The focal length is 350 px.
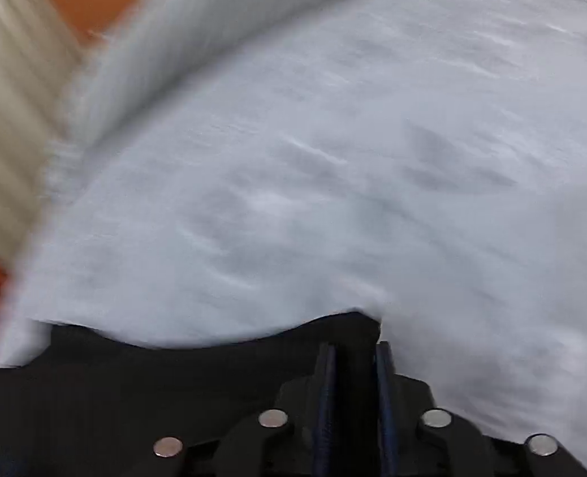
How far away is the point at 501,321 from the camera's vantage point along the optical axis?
11.1cm

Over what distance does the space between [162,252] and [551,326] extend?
0.875 feet

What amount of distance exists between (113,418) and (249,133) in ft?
0.872

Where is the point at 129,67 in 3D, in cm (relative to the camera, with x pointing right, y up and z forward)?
(-42.8, 42.9, 73.4)

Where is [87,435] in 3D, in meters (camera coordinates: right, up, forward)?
(-0.153, -0.130, 0.185)

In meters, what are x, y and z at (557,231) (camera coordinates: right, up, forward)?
(0.111, 0.005, 0.117)

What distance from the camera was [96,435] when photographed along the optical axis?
0.594 ft

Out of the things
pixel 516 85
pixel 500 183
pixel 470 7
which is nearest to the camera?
pixel 500 183

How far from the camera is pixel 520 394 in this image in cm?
9.1

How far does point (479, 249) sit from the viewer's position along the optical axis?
5.24 inches

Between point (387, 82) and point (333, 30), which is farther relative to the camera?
point (333, 30)

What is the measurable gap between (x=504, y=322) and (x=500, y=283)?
0.017 metres

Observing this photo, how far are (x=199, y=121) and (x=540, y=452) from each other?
48.0 cm

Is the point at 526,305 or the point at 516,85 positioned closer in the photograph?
the point at 526,305

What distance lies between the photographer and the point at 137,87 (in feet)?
2.540

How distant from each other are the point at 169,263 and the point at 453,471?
0.239m

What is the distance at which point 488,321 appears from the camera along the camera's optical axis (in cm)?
11.3

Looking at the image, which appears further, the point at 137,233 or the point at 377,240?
the point at 137,233

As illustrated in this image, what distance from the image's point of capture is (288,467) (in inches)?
2.45

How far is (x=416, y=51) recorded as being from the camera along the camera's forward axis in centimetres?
28.3

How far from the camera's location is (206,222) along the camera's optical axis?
26.0 centimetres

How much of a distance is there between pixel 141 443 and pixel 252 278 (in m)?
0.119

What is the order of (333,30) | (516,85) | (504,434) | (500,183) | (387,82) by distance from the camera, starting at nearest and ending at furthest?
1. (504,434)
2. (500,183)
3. (516,85)
4. (387,82)
5. (333,30)
